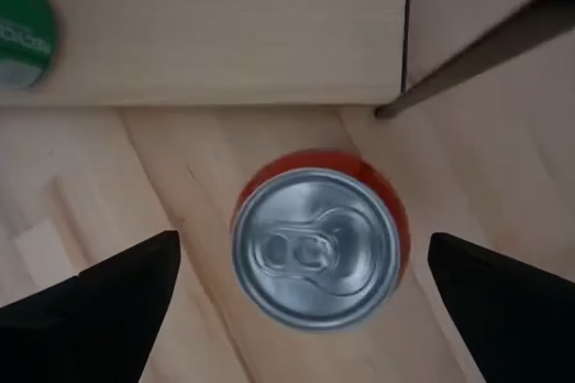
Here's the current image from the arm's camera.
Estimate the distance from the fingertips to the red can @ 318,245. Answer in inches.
0.3
